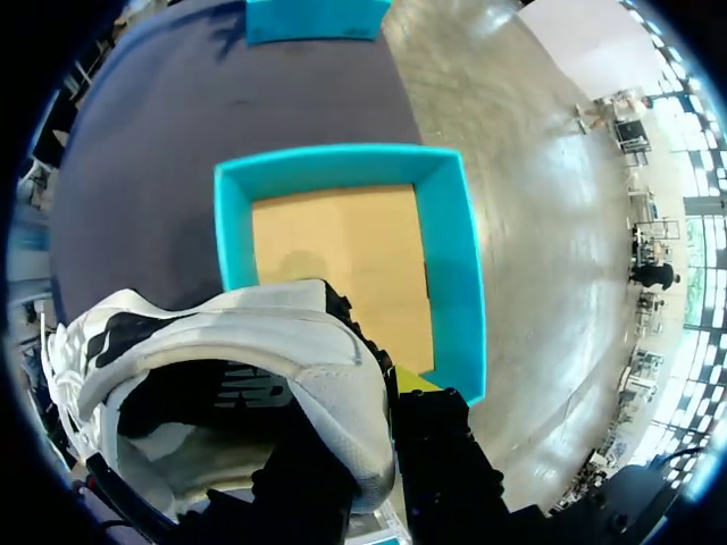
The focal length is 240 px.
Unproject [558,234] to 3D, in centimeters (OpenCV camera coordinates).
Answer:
(172.0, -43.1, 180.3)

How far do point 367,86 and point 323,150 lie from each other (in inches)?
11.63

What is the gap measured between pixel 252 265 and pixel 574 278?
281.7cm

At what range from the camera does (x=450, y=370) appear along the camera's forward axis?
1.263 ft

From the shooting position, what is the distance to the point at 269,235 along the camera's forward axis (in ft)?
1.09

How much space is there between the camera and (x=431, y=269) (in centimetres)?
40.0

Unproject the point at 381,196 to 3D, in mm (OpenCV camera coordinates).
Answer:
(3, -137, 382)

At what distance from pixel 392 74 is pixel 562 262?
231.5 cm

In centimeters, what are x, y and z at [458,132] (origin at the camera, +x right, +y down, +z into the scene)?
(55.0, -102.6, 137.6)

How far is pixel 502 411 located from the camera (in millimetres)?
1668

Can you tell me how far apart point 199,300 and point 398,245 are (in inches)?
13.48

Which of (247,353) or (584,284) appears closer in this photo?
(247,353)

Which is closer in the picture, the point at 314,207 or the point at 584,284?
the point at 314,207

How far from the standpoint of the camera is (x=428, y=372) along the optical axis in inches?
17.00

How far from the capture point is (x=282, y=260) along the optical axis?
340 millimetres

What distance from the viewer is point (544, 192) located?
1718 mm

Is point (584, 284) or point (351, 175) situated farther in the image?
point (584, 284)

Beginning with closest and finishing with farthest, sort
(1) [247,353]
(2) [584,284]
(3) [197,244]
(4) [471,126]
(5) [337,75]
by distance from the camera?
1. (1) [247,353]
2. (3) [197,244]
3. (5) [337,75]
4. (4) [471,126]
5. (2) [584,284]

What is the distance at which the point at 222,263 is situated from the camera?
0.19m

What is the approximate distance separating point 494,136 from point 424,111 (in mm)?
652

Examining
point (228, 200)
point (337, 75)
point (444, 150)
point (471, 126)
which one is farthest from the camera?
point (471, 126)

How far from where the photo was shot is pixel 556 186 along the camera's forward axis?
70.94 inches

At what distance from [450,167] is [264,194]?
26.7 cm
